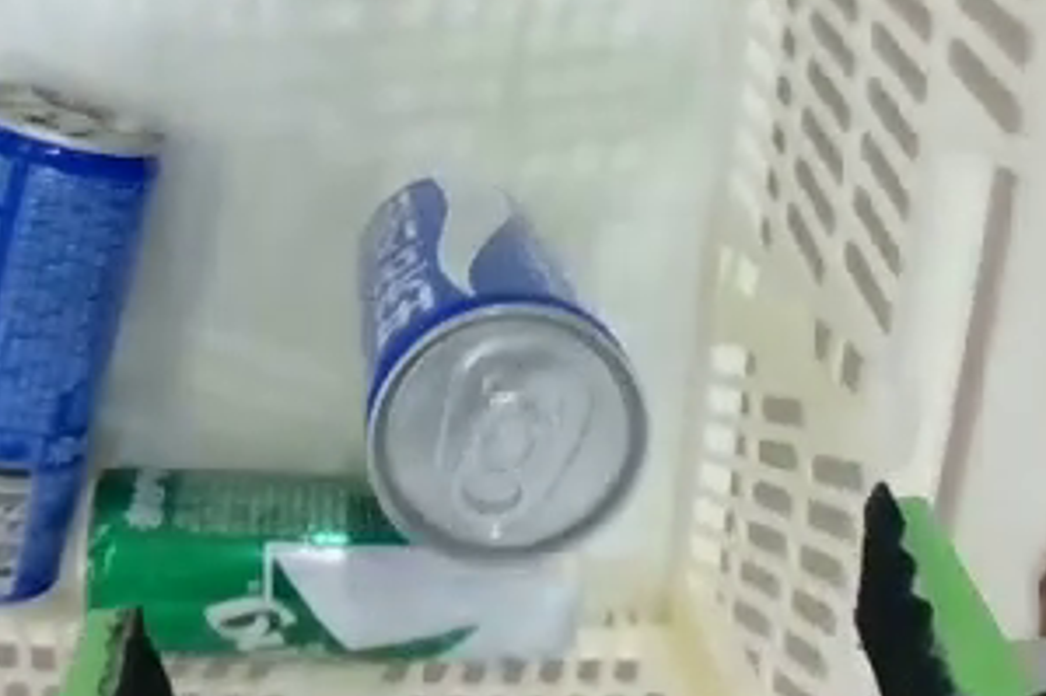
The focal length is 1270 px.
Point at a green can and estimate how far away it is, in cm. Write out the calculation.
Pixel: (239, 561)
Opposite edges: (90, 558), (576, 577)
Size in the image = √((576 - 90)² + (577 - 558)²) = 486 px
Real size ≈ 13.0 cm
Depth = focal length × real size / size in the image = 1270 × 13.0 / 486 = 34.0 cm
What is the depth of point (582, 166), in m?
0.347
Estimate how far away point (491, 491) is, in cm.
23.0
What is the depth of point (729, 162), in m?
0.344
